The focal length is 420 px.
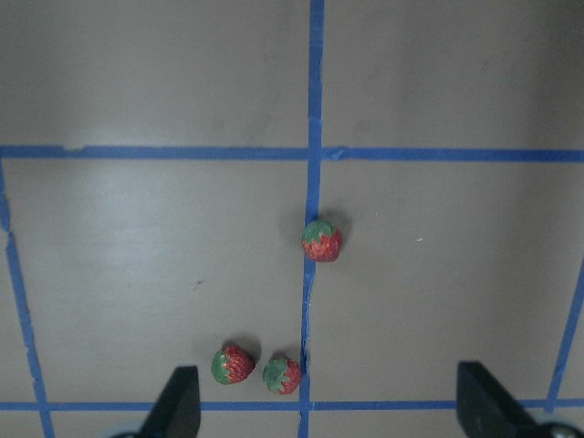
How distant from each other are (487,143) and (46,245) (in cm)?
35.7

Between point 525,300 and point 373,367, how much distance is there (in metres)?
0.14

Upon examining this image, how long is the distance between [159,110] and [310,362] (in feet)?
0.82

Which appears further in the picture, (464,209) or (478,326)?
(478,326)

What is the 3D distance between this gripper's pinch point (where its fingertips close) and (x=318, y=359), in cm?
23.2

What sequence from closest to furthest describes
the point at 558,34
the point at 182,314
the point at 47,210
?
the point at 558,34 < the point at 47,210 < the point at 182,314

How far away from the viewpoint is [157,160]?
322 mm

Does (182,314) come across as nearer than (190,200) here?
No

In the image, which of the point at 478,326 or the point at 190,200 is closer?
the point at 190,200

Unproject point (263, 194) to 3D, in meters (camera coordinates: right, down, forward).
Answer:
(-0.024, -0.020, 0.333)

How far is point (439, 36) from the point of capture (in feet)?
0.98

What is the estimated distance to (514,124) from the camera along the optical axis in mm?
319

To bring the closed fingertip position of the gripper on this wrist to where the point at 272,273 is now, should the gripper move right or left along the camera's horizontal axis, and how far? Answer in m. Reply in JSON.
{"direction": "left", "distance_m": 0.030}

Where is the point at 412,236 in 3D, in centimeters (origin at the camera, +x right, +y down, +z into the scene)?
(9.8, 1.3, 34.7)

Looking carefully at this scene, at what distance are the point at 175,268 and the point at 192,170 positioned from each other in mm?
85

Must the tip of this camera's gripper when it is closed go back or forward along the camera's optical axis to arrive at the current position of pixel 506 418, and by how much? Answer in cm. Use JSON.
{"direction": "back", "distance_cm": 4.9}

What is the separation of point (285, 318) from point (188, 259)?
0.319 feet

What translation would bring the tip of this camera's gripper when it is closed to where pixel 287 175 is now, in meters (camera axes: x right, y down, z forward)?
(-0.016, -0.093, 0.168)

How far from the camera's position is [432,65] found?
0.30 metres

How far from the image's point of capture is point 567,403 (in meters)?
0.40

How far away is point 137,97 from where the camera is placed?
307 mm

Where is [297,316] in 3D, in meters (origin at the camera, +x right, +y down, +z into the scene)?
(0.004, 0.083, 0.368)

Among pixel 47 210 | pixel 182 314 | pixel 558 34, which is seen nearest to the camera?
pixel 558 34

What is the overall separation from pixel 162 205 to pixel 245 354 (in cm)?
14.4

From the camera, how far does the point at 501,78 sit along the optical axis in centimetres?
30.9

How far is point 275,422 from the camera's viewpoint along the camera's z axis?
40.4cm

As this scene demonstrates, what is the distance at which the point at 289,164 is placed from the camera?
1.069 ft
